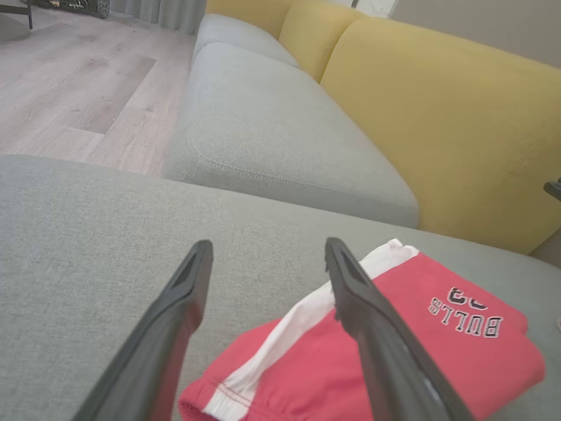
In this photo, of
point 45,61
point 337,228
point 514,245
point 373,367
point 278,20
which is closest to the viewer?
point 373,367

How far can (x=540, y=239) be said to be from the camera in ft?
2.277

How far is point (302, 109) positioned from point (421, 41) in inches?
17.28

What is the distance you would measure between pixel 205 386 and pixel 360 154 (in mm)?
633

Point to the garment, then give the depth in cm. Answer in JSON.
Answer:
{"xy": [455, 355], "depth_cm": 22.0}

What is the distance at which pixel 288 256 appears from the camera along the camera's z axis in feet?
0.983

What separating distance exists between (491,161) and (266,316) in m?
0.598

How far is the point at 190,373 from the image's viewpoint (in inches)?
7.01

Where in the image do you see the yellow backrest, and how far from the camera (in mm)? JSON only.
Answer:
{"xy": [477, 117], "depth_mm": 639}

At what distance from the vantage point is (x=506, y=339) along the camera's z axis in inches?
9.12

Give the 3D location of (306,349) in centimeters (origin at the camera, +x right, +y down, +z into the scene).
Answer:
(1.8, 9.6, 19.4)

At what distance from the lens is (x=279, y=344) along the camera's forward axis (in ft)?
0.612

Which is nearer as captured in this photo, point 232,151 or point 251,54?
point 232,151

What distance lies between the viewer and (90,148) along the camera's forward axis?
0.943 meters

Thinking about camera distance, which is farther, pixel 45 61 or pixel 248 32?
pixel 248 32

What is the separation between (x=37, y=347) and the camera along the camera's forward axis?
0.160 m

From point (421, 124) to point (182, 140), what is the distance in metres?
0.614

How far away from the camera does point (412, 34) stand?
0.949 m

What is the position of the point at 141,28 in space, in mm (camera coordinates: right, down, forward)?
(-1272, -1669, 2581)
